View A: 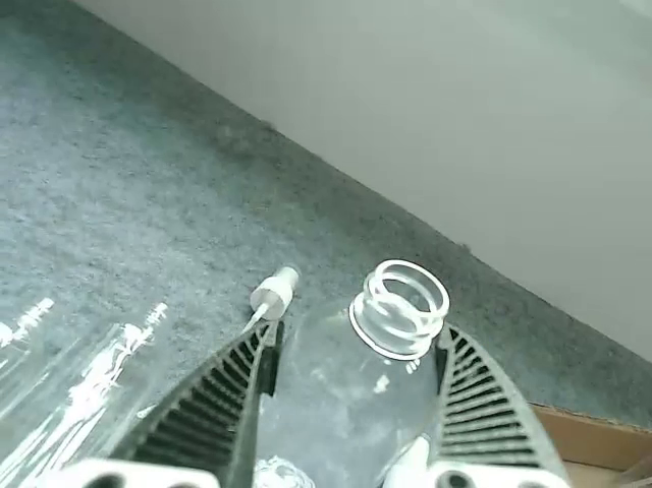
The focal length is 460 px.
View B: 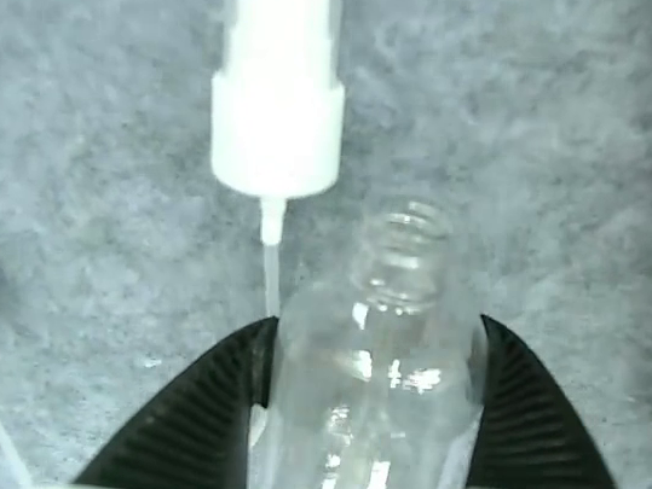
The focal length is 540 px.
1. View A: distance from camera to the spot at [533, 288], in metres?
The spot at [533, 288] sits about 0.461 meters away.
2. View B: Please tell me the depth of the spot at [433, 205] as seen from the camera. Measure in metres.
About 0.112 meters.
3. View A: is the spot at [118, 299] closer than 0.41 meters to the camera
yes
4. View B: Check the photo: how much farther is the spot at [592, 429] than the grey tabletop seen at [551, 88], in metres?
0.053 meters behind.
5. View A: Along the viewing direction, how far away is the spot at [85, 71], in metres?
About 0.431 meters from the camera.
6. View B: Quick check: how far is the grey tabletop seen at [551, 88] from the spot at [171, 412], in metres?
I'd say 0.087 meters.
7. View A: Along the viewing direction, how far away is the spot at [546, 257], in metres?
Close to 0.446 meters.
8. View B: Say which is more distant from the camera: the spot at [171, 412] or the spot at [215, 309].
The spot at [215, 309] is deeper.
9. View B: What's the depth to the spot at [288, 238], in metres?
About 0.122 meters from the camera.
